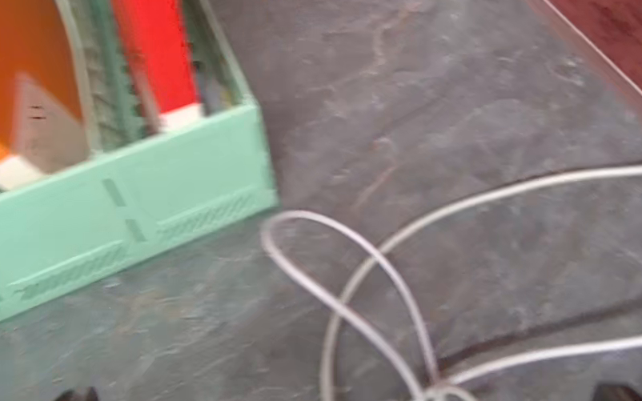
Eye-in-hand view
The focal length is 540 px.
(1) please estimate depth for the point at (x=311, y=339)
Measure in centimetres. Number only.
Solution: 31.1
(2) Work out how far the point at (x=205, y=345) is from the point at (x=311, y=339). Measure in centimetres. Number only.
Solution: 5.9
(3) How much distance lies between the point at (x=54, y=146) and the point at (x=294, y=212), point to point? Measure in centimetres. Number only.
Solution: 14.5
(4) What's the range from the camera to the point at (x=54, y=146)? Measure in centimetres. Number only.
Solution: 30.0
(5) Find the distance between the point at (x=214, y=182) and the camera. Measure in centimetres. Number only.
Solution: 31.7
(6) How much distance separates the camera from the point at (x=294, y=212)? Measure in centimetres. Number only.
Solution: 35.4
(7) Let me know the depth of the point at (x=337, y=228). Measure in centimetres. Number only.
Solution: 32.9
